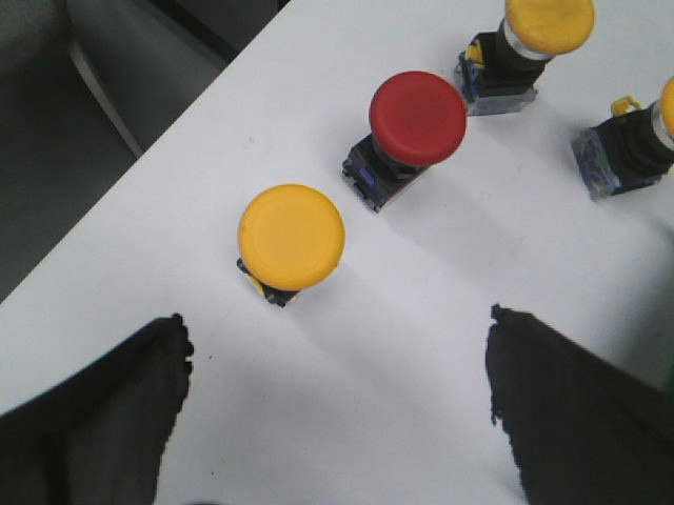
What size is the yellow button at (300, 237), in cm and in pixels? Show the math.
True span ≈ 3.8 cm
Edges: (238, 237), (344, 237)
Span in the image = 344 - 238 = 106 px
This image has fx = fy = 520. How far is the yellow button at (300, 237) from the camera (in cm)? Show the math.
Distance from the camera = focal length * true span / span in the image = 520 * 3.8 / 106 = 18.6 cm
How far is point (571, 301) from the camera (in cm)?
26.7
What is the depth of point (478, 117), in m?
0.283
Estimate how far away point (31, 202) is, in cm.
97.4
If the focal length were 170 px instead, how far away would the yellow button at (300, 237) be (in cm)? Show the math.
Distance from the camera = focal length * true span / span in the image = 170 * 3.8 / 106 = 6.1 cm
